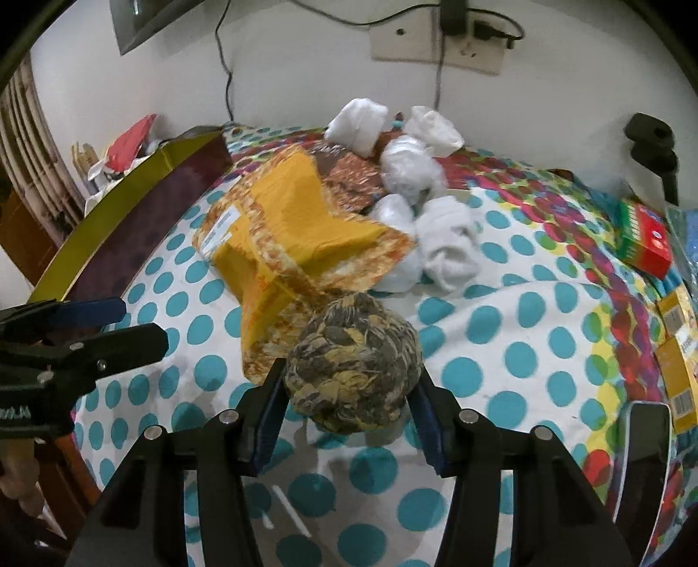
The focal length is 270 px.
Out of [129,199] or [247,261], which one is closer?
[247,261]

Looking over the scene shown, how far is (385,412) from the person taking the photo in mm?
84

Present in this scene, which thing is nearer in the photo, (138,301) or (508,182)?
(138,301)

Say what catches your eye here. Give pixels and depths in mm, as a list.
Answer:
- yellow packet [301,236]: 127 mm
- brown woven ball [354,367]: 80 mm

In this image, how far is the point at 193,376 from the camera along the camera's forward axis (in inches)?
5.88

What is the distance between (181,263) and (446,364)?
23.4 centimetres

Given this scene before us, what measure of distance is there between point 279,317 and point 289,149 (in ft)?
0.429

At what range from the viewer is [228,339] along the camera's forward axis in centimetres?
16.4

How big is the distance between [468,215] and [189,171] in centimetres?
29.8

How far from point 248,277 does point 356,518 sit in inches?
5.48

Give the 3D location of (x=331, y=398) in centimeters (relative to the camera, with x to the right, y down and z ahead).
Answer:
(-0.5, 3.1, 7.8)

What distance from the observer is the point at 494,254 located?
187mm

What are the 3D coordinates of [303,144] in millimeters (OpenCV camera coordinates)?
(-63, -217, 337)

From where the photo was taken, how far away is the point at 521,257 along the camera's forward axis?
0.182m

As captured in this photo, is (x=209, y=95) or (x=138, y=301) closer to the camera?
(x=138, y=301)

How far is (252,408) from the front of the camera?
3.18 inches

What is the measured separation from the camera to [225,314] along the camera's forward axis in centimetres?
17.6

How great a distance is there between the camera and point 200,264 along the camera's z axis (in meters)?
0.211
